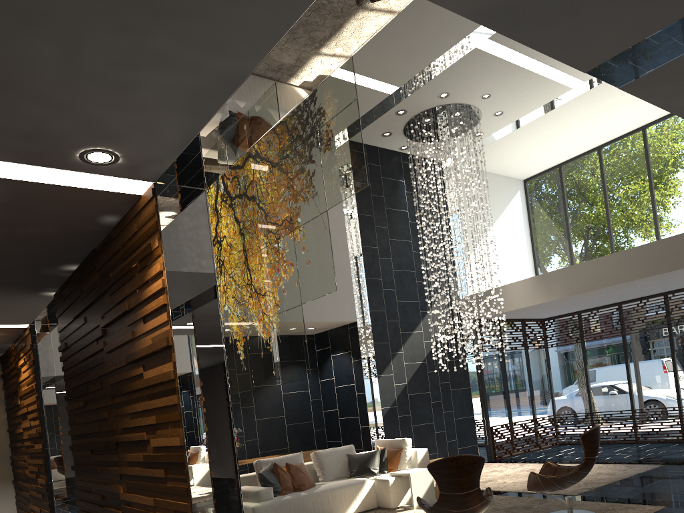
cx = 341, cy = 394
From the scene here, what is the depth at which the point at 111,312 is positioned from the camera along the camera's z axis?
13.0 ft

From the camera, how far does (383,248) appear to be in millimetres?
10135

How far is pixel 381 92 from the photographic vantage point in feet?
27.8

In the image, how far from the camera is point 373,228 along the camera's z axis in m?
10.0

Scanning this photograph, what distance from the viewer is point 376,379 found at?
32.1ft

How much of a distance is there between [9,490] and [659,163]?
12472 millimetres

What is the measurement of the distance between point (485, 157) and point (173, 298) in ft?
32.3

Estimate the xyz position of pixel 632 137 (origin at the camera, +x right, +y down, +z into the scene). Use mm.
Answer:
(5503, -4872, 10921)

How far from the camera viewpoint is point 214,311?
339 cm

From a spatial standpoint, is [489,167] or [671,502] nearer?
[671,502]

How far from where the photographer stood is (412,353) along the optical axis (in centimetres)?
1033

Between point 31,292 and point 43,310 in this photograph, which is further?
point 43,310

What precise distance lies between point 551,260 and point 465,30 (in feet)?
20.5

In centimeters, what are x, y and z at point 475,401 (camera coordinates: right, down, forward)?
(260, 12, 1123)

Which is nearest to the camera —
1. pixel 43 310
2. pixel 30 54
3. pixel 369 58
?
pixel 30 54

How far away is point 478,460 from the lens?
15.3 feet

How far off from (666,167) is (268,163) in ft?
29.8

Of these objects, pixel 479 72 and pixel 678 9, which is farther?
pixel 479 72

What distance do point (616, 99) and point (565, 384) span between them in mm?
5513

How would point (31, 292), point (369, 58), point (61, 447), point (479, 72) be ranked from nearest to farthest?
point (31, 292) → point (61, 447) → point (369, 58) → point (479, 72)

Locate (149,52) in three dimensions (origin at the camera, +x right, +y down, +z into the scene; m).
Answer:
(-0.71, -1.26, 2.12)

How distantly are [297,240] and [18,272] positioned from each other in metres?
2.29

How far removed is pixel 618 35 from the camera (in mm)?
2358
